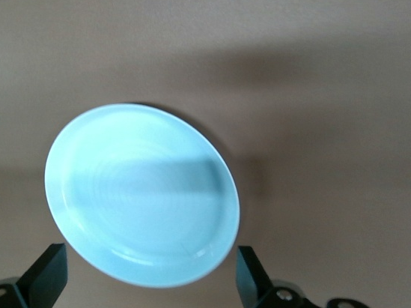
the plate at [141, 206] width (real) ... 18.8 centimetres
